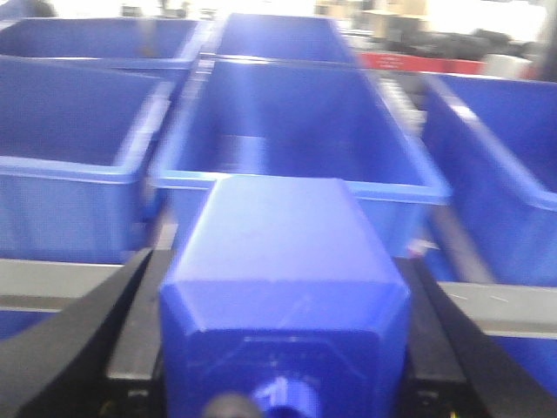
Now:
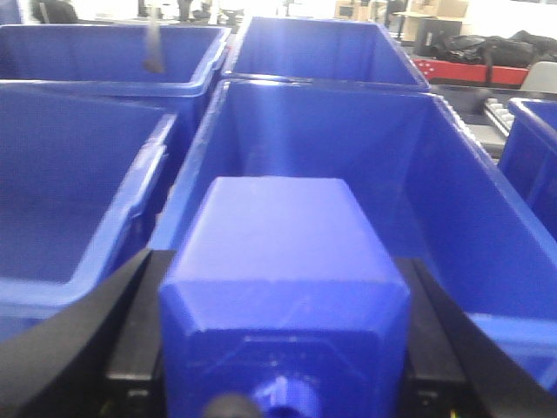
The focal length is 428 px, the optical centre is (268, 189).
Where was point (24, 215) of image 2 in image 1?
[53, 159]
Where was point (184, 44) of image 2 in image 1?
[173, 32]
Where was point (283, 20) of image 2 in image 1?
[257, 15]
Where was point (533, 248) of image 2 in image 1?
[405, 162]
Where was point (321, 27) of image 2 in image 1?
[288, 20]
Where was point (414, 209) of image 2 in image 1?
[351, 159]
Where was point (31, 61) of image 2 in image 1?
[46, 44]
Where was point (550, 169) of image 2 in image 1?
[442, 123]
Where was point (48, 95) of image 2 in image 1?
[73, 66]
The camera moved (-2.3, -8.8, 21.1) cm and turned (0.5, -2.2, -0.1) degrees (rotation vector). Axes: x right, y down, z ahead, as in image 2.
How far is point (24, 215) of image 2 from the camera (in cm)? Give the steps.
Match in image 1: (53, 159)
Lens distortion: small
Corrected for the turn = (53, 159) rotated by (-0.5, 2.2, 0.1) degrees = (73, 163)
Disparity in y = 163 − 215 = -52 px
Pixels from centre = 163 − 189 = -26 px
Depth = (focal length × move down − pixels from centre × move ahead) ÷ disparity = (428 × (-8.8) − (-26) × 21.1) ÷ (-52) = (-3766.4 − (-548.6)) ÷ (-52) = -3217.8 ÷ (-52) = 61.9 cm
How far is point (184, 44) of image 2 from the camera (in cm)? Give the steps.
Match in image 1: (173, 32)
Lens distortion: small
Corrected for the turn = (173, 32) rotated by (-0.5, 2.2, 0.1) degrees = (191, 37)
Disparity in x = 191 − 184 = 7 px, too small to triangulate
Estimated depth ≈ 89.4 cm
